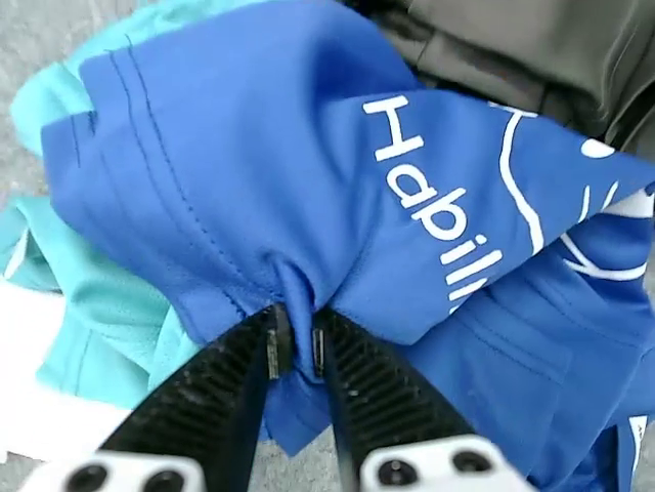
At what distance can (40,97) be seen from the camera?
6.86 inches

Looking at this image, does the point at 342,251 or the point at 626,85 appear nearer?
the point at 342,251

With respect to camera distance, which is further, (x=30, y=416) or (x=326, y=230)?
(x=30, y=416)

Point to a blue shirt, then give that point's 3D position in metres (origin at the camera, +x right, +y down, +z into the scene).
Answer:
[307,186], at (-0.002, -0.016, 0.131)

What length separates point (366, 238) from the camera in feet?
0.45

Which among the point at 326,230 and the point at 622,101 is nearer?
the point at 326,230

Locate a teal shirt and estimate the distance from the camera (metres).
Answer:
(92, 308), 0.159 metres

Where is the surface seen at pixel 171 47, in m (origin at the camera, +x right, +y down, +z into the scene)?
(-0.043, -0.059, 0.141)

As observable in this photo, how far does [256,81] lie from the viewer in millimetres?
132

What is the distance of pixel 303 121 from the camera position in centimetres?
13.2

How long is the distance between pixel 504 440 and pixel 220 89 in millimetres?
153

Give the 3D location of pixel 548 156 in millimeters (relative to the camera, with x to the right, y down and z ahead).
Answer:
(76, -28, 153)

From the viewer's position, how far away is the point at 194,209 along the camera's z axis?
0.13 meters

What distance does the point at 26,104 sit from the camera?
0.573 ft

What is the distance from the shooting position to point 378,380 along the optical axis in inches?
3.88

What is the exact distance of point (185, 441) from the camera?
0.08m

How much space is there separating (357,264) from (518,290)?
7.4 cm

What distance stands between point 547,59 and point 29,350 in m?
0.24

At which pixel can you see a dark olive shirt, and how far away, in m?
[513,52], 0.178 m

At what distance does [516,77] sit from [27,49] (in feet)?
0.71
